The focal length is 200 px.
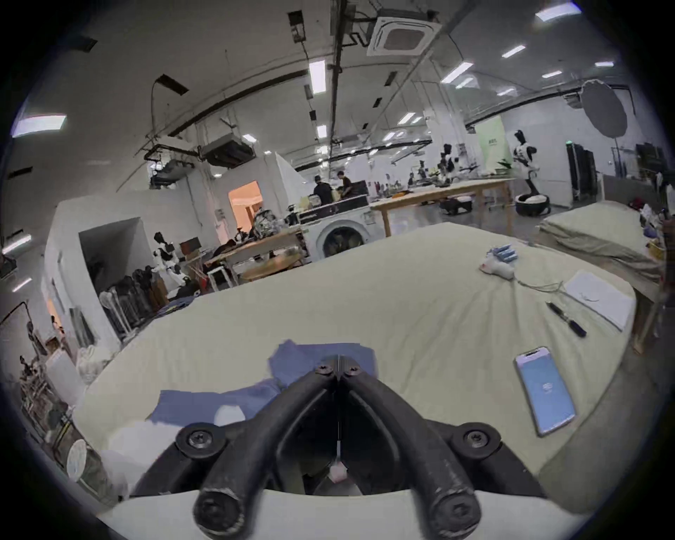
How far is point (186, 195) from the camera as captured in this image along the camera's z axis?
16.449ft

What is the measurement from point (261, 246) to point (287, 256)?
1.812 ft

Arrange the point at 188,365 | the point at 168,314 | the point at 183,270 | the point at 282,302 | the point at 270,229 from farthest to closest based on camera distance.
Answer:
1. the point at 183,270
2. the point at 270,229
3. the point at 168,314
4. the point at 282,302
5. the point at 188,365

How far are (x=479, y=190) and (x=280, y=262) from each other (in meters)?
2.23

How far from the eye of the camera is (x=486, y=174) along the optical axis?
355.8 centimetres

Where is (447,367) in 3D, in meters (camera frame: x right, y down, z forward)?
(0.192, 0.169, 0.289)

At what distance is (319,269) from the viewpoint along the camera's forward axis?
3.310 feet

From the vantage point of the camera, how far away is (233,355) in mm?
491

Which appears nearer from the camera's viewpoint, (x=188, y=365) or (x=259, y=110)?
(x=188, y=365)

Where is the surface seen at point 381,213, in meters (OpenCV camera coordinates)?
(0.389, -0.504, 1.689)

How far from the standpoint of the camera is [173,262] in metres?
3.10

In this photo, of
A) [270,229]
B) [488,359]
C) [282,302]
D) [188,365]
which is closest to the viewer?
[488,359]

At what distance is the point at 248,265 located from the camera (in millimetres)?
2313

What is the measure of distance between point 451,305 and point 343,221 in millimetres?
1272

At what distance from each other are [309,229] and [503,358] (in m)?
1.52

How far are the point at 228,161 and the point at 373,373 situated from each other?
6701 mm

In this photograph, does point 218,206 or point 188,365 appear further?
point 218,206

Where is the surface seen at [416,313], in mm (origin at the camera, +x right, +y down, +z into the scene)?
(194, 105, 455)

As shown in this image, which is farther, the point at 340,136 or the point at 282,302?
the point at 340,136

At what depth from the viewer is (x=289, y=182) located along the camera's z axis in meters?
6.74

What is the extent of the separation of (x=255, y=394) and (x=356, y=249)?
93.6 centimetres

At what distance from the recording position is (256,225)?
1.79 meters

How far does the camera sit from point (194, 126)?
4084 millimetres
